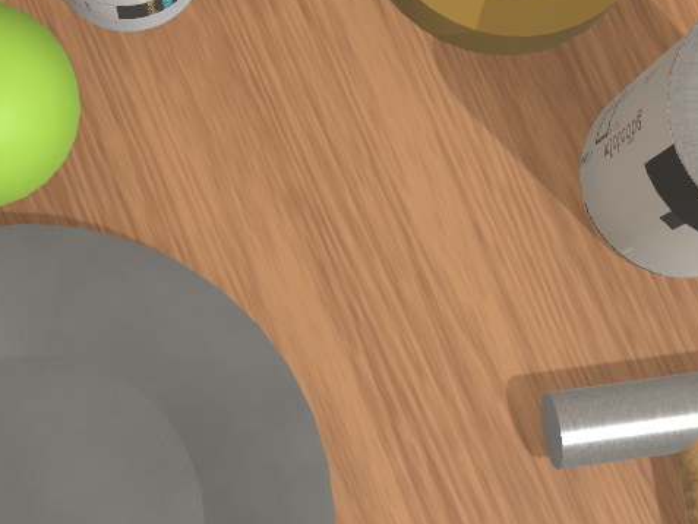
Prompt: Does the spot at [433, 318] sit beyond the 0.2 meters mark from the camera? Answer yes or no.
Response: Yes.

Prompt: distance camera the spot at [81, 169]
Round it.
Response: 0.51 meters.

Prompt: Taking 0.26 meters as the threshold, is the spot at [511, 217] beyond it from the camera? Answer yes or no.
Response: Yes.

Prompt: How far away does the spot at [249, 417] sit from the point where this was shot? Round it.
Response: 0.49 meters.

Prompt: From where this photo was taken, how far away is the spot at [5, 407]? Round it.
Response: 0.49 meters.

Prompt: What's the camera's distance to the spot at [173, 492]? Round it.
Response: 0.50 meters.

Prompt: The spot at [208, 439] — depth? Round it.
Response: 0.50 meters.

